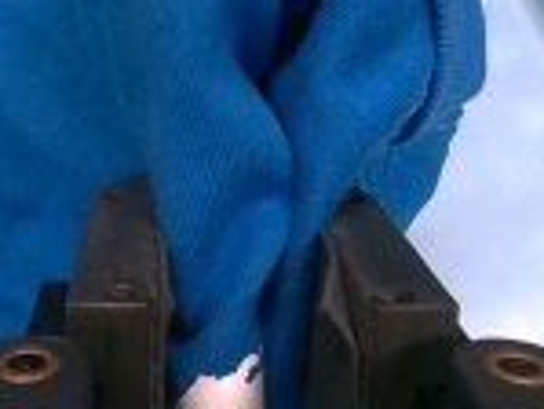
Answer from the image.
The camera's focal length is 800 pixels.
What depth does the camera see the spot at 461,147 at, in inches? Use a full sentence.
From the lens, the spot at 461,147 is about 6.6 inches away.
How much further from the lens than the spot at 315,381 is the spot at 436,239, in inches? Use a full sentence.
From the camera, the spot at 436,239 is more distant than the spot at 315,381 by 3.0 inches.
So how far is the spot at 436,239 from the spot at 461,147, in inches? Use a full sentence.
The distance from the spot at 436,239 to the spot at 461,147 is 0.8 inches.
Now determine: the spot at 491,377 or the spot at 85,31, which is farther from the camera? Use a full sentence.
In this photo, of the spot at 491,377 and the spot at 85,31, the more distant one is the spot at 85,31.
